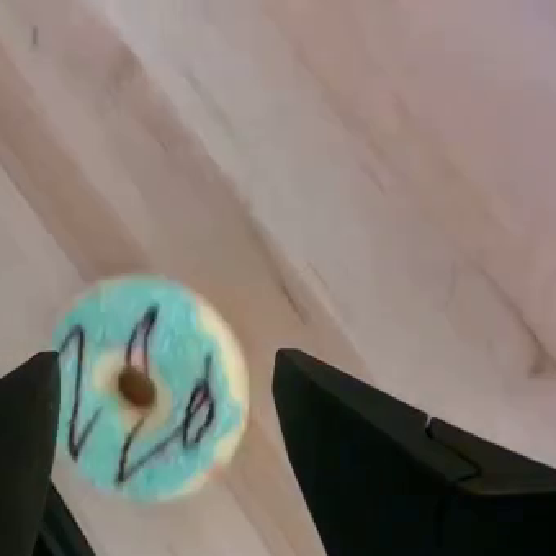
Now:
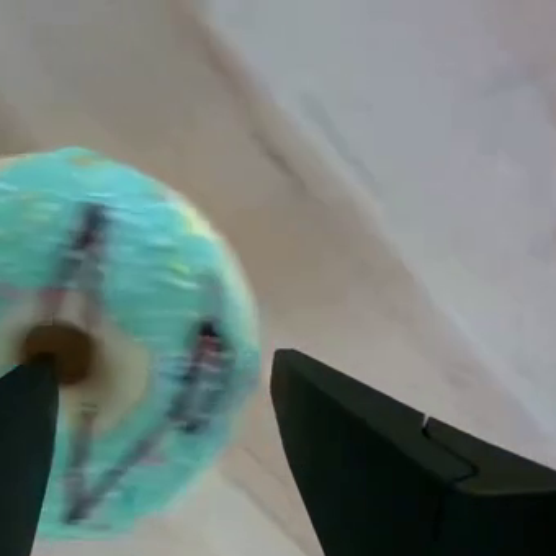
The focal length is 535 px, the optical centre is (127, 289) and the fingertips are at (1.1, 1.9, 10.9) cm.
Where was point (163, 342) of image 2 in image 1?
[180, 388]
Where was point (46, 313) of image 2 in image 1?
[127, 360]
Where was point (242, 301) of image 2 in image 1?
[227, 374]
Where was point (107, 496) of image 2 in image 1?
[137, 472]
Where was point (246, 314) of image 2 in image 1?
[231, 379]
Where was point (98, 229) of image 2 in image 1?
[155, 321]
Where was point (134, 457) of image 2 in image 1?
[155, 452]
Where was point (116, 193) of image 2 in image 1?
[166, 304]
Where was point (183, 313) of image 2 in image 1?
[192, 374]
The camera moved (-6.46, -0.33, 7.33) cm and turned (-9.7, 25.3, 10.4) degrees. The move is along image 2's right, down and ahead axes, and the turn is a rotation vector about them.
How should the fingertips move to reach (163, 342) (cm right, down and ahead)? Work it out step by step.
Same point in image 1: (180, 388)
Lens distortion: small
Corrected for the turn = (180, 388) rotated by (9.7, -25.3, -10.4) degrees = (-52, 309)
Parallax in x = -52 - 163 = -215 px
Pixels from centre = -52 - 127 = -179 px
Depth = (focal length * move right - pixels from centre * move ahead) / parallax = (535 * (-6.46) - (-179) * 7.33) / (-215) = (-3456.1 - (-1312.07)) / (-215) = -2144.03 / (-215) = 10.0 cm
Right of the camera = (x - centre x) * depth / focal length = (163 - 127) * 10.0 / 535 = 0.7 cm
Down from the camera = (y - centre y) * depth / focal length = (342 - 289) * 10.0 / 535 = 1.0 cm
Offset = (right, down, depth) - fingertips = (0.7, 1.0, 10.0) - (1.1, 1.9, 10.9) = (-0.4, -0.9, -0.9) cm
Between the fingers? maybe
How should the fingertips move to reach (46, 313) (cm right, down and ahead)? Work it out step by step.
Same point in image 1: (127, 360)
Lens distortion: small
Corrected for the turn = (127, 360) rotated by (9.7, -25.3, -10.4) degrees = (-118, 292)
Parallax in x = -118 - 46 = -164 px
Pixels from centre = -118 - 127 = -245 px
Depth = (focal length * move right - pixels from centre * move ahead) / parallax = (535 * (-6.46) - (-245) * 7.33) / (-164) = (-3456.1 - (-1795.85)) / (-164) = -1660.25 / (-164) = 10.1 cm
Right of the camera = (x - centre x) * depth / focal length = (46 - 127) * 10.1 / 535 = -1.5 cm
Down from the camera = (y - centre y) * depth / focal length = (313 - 289) * 10.1 / 535 = 0.5 cm
Offset = (right, down, depth) - fingertips = (-1.5, 0.5, 10.1) - (1.1, 1.9, 10.9) = (-2.6, -1.4, -0.8) cm
Between the fingers? maybe
